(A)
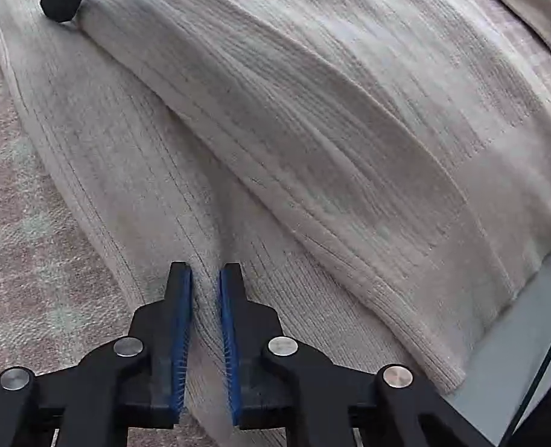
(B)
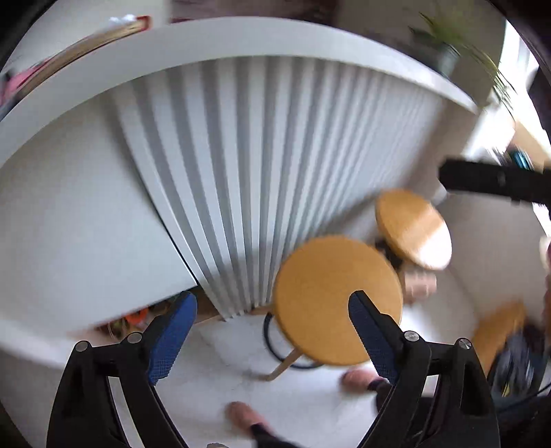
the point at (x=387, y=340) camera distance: 0.068 m
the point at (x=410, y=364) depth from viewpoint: 0.052 m
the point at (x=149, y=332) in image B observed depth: 0.071 m
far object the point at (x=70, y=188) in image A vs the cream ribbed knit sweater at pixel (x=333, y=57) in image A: The cream ribbed knit sweater at pixel (x=333, y=57) in image A
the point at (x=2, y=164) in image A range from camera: 0.118 m
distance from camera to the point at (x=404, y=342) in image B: 0.064 m
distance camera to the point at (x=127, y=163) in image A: 0.125 m
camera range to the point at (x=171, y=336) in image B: 0.079 m
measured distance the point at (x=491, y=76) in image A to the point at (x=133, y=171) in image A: 0.211 m
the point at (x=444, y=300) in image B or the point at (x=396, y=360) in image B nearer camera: The point at (x=396, y=360) in image B
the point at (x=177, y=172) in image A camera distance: 0.127 m
